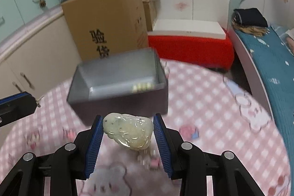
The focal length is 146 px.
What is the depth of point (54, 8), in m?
0.859
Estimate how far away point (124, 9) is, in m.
0.701
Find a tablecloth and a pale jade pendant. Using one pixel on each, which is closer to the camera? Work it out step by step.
Tablecloth: pixel (212, 106), depth: about 21.3 cm
Pale jade pendant: pixel (129, 130), depth: about 11.4 cm
Comparison: 11.4 < 21.3
Closer: pale jade pendant
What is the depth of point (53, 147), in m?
0.215
